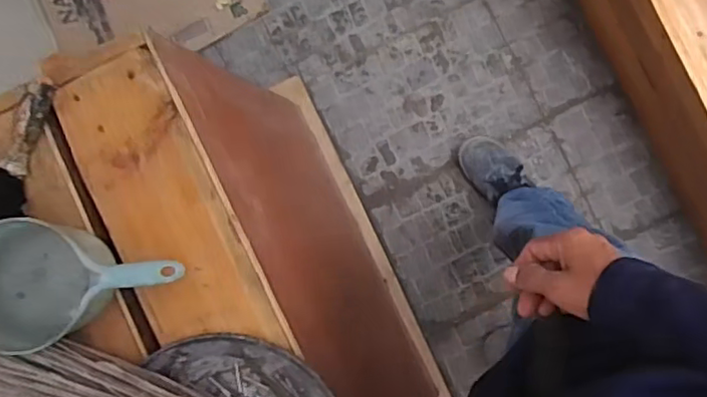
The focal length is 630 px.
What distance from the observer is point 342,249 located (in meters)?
1.117

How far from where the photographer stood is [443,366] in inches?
52.13

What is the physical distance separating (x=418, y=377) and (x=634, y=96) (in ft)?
2.268

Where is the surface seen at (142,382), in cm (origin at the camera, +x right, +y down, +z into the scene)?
(-21.6, 19.3, 72.0)

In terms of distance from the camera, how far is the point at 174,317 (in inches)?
31.11

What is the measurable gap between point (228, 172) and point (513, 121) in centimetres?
69.7

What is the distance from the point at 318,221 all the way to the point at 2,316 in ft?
1.470

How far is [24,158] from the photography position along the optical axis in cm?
82.1

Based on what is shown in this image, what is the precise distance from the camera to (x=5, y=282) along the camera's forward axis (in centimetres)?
77.8

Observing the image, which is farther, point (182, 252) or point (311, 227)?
point (311, 227)

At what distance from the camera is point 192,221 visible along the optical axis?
786 mm

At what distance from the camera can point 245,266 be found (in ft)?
2.530

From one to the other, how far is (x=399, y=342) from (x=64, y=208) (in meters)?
0.639

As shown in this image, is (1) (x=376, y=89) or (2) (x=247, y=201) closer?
(2) (x=247, y=201)

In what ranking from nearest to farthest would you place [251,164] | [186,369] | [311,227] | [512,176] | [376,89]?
[186,369] < [251,164] < [311,227] < [512,176] < [376,89]

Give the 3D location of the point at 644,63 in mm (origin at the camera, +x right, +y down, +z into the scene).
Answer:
(522, -243, 1067)

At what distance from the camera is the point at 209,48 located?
1398 mm

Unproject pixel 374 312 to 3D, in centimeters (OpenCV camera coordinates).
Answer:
(4.1, 20.0, 113.1)

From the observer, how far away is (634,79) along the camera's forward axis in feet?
3.777

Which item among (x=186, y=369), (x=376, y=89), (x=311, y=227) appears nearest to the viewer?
(x=186, y=369)

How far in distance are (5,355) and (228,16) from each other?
86.6cm

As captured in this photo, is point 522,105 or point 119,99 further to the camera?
point 522,105

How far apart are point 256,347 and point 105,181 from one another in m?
0.266
